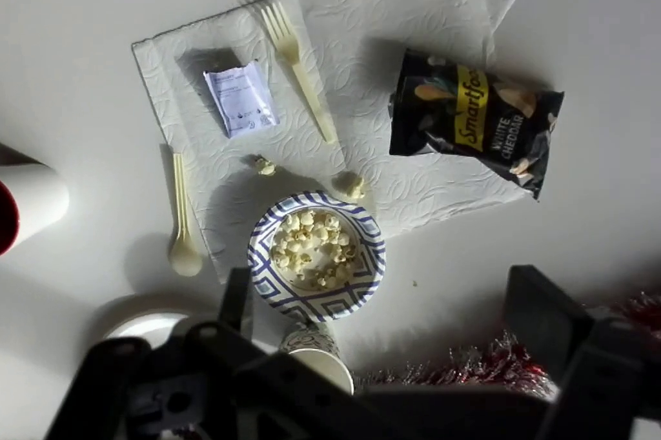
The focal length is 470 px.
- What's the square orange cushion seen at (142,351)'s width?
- I can't tell, because I don't see any square orange cushion.
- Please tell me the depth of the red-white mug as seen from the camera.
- It's about 0.481 m away.
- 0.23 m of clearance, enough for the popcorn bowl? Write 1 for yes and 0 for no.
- 1
